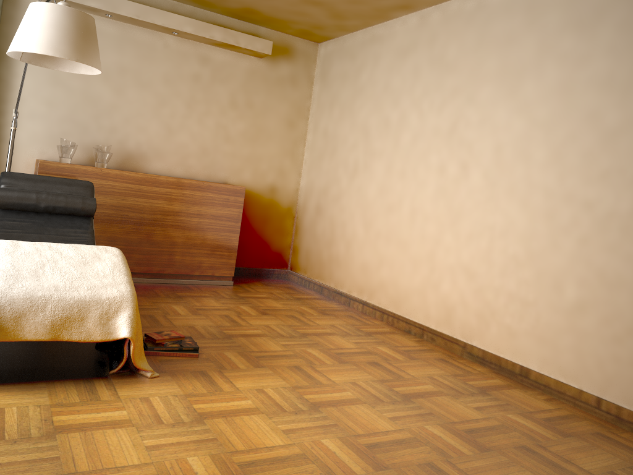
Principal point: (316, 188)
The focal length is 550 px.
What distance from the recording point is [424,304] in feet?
12.8

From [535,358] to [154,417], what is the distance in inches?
83.2

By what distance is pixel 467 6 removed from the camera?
3.89 meters

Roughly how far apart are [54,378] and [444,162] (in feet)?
9.04

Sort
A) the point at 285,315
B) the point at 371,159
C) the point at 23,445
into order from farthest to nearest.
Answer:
the point at 371,159 → the point at 285,315 → the point at 23,445

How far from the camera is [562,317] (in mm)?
2974

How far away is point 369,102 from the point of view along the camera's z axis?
4.79 m

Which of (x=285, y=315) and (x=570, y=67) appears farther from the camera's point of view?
(x=285, y=315)

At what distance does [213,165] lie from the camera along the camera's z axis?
5.20m

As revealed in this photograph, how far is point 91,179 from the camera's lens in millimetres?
4256

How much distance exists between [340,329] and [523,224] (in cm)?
143

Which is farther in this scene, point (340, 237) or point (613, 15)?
point (340, 237)

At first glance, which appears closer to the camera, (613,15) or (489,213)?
(613,15)

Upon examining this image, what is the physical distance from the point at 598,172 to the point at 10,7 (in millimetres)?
4356

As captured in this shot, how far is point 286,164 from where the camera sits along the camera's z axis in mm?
5595

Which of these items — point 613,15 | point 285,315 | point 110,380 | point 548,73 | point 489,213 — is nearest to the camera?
point 110,380

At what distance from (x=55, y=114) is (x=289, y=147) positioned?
2.18 metres

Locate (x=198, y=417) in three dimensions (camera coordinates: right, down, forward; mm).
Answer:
(-462, 892, 2130)

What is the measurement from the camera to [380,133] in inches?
181

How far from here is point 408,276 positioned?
13.4 ft

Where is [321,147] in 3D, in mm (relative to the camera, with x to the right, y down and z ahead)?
(52, -404, 5407)

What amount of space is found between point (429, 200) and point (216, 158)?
7.22ft

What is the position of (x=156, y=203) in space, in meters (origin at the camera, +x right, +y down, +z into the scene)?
(-1.32, 0.12, 4.52)
